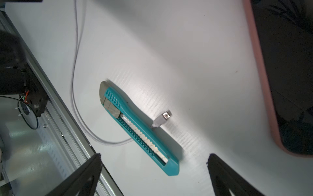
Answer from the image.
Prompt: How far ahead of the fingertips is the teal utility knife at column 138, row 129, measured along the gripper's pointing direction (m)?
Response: 0.052 metres

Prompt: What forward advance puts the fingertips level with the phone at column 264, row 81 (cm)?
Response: 2.9 centimetres

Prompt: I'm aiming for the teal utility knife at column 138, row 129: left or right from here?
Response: Left

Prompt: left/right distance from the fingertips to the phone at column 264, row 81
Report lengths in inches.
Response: Right 3.8 inches

